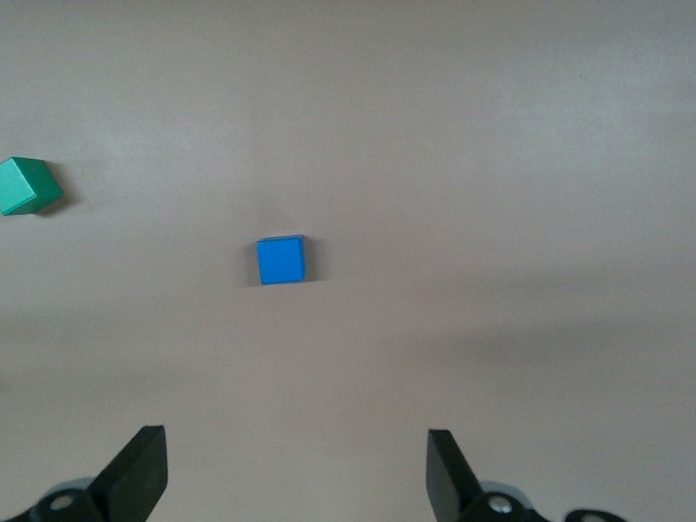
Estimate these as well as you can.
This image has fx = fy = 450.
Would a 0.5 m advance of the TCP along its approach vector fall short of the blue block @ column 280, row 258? no
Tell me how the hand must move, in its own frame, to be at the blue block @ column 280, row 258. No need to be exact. Move the gripper 4 cm left, 4 cm up and 34 cm forward.
